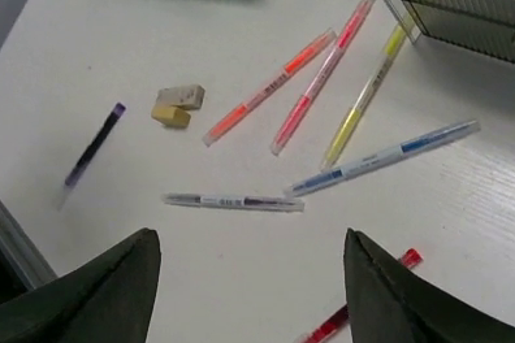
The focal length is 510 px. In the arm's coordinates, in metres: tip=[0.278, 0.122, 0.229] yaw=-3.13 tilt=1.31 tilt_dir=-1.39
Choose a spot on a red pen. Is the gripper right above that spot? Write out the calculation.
Red pen: at (338, 320)
Where the gripper would land: (449, 317)
Gap right in the picture ≈ -0.075 m
Gap up in the picture ≈ 0.003 m
Picture right, in the arm's axes = (cos(yaw), sin(yaw)) = (cos(-3.13), sin(-3.13)) = (-1.000, -0.012)
Picture up, in the arm's axes = (-sin(yaw), cos(yaw)) = (0.012, -1.000)
Move = gap right × picture right + gap up × picture up = -0.075 × (-1.000, -0.012) + 0.003 × (0.012, -1.000) = (0.075, -0.002) m
Target = tip + move = (0.278, 0.122) + (0.075, -0.002) = (0.353, 0.120) m
Length of the move = √(0.075² + (-0.002)²) = 0.075 m
Lined up (within 0.02 m)? 0.075 ≥ 0.02, so no
